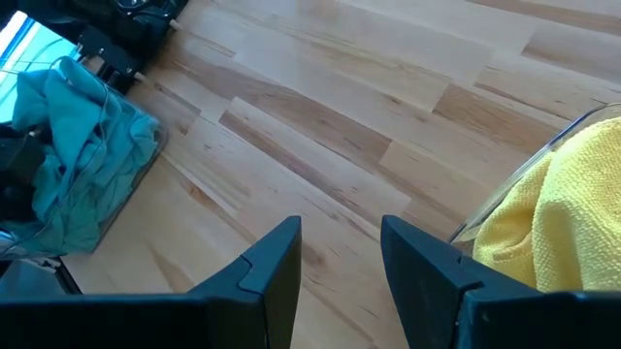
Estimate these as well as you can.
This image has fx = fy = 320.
**Question:** Which side edge of the frame is the yellow cloth @ (548, 237) farthest from: right or left?
**Answer:** left

**Question:** To centre the teal towel @ (102, 149), which direction would be counterproductive to pan, right or left?
**Answer:** right

